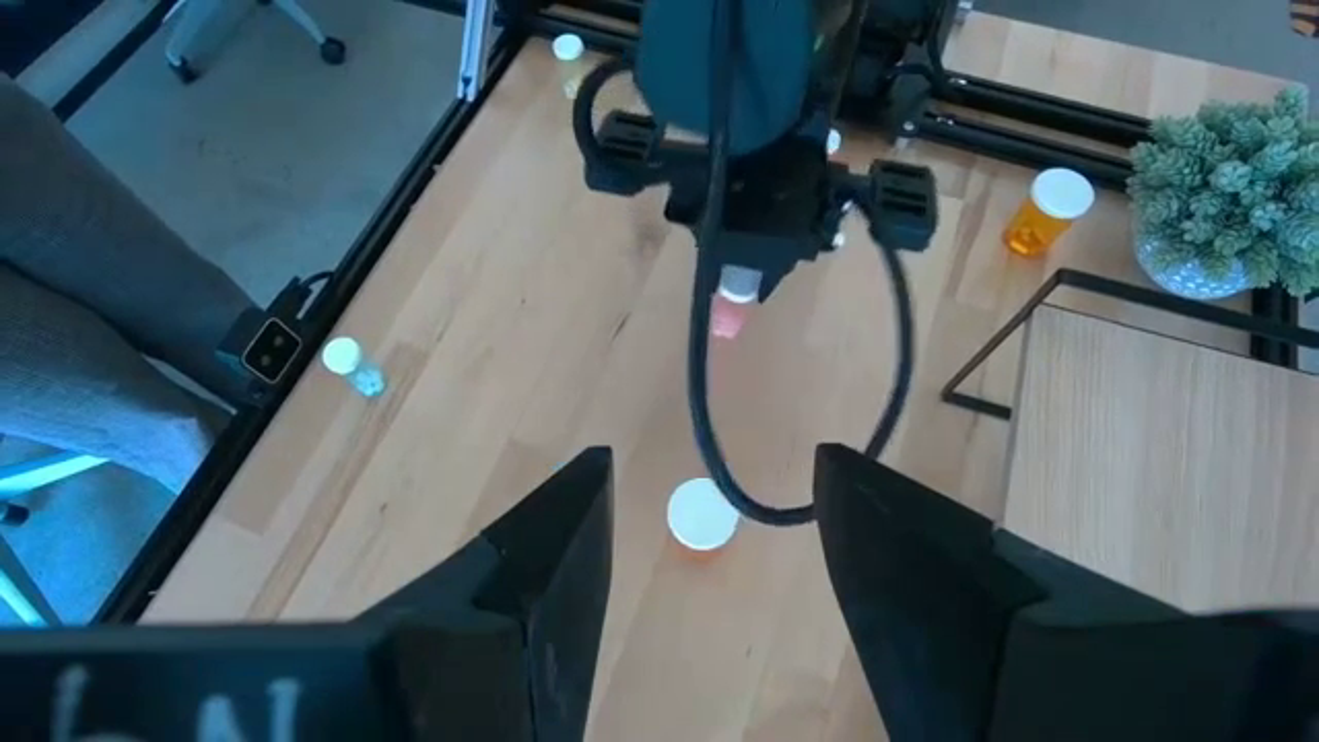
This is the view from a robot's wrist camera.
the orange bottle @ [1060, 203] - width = 4.1 centimetres.
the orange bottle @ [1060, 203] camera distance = 52.1 centimetres.
